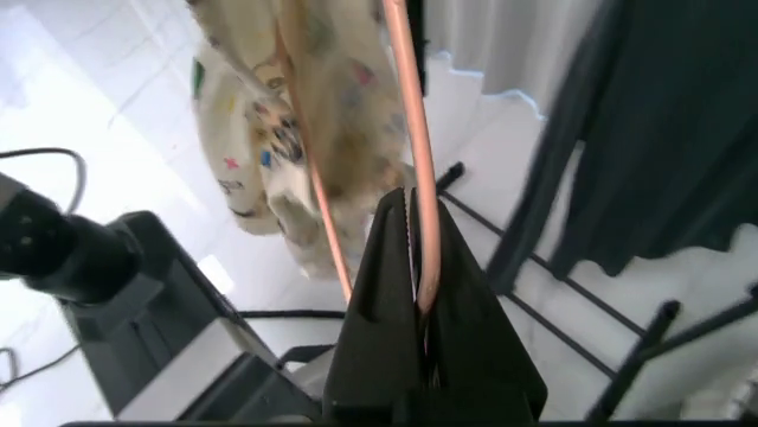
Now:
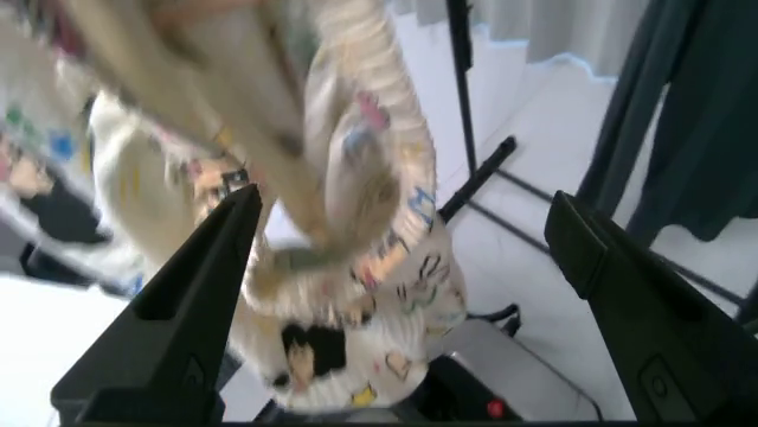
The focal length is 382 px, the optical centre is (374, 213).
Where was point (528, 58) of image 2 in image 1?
[484, 89]
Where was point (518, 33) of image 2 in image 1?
[475, 66]
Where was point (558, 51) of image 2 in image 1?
[510, 87]
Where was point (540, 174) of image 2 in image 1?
[483, 200]
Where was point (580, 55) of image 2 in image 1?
[529, 93]
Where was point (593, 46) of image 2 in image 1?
[540, 87]
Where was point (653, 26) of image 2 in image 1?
[569, 93]
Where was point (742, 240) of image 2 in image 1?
[642, 278]
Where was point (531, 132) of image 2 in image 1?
[480, 160]
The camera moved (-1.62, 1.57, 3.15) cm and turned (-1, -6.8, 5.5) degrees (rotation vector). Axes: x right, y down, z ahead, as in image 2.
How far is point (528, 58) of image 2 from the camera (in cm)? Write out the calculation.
Match in image 1: (484, 89)
Lens distortion: small
Without the rotation = (484, 89) rotated by (1, 6.8, -5.5) degrees = (522, 64)
Shift in x = 522 - 528 = -6 px, too small to triangulate
Depth ≈ 139.9 cm
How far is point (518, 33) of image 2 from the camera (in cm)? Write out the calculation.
Match in image 1: (475, 66)
Lens distortion: small
Without the rotation = (475, 66) rotated by (1, 6.8, -5.5) degrees = (510, 41)
Shift in x = 510 - 518 = -8 px, too small to triangulate
Depth ≈ 143.4 cm
